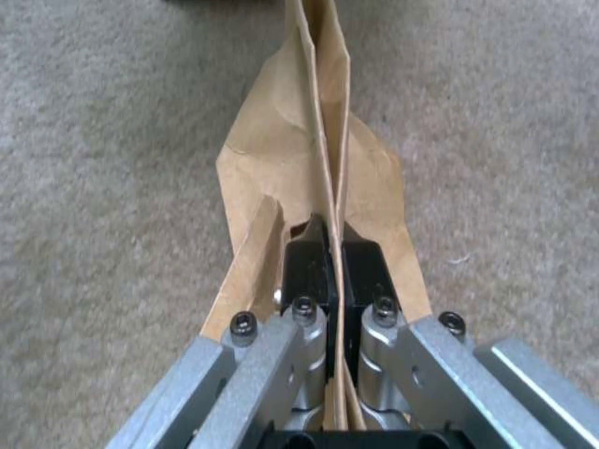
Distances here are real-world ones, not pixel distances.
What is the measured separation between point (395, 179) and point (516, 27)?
14.9 centimetres

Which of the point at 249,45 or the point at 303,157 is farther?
the point at 249,45

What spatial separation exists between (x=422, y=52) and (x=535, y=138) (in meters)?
0.08

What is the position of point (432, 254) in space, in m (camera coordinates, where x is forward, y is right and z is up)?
(0.143, 0.061, -0.010)

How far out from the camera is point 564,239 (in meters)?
0.14

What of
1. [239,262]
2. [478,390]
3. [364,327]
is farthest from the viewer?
[239,262]

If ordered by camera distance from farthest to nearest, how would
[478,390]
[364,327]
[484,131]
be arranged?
1. [484,131]
2. [364,327]
3. [478,390]

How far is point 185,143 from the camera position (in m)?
0.17

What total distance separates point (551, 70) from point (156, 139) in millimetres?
250

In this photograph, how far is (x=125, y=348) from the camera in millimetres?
129

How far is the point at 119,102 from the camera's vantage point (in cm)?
18.9

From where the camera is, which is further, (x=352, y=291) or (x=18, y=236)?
(x=18, y=236)

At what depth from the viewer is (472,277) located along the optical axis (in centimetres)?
13.8

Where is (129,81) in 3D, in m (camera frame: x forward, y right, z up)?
(0.197, -0.113, 0.070)

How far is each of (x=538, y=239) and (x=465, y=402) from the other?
0.379 ft

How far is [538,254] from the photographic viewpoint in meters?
0.14

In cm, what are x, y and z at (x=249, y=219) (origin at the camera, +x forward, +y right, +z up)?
(14.9, -2.6, 0.2)

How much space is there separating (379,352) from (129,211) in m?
0.14

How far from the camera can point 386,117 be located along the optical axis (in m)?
0.18

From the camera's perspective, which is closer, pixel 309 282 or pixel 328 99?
pixel 309 282

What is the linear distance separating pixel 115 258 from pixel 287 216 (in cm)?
8.4

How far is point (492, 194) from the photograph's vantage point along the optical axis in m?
0.16

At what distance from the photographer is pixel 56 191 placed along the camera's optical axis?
6.37 inches
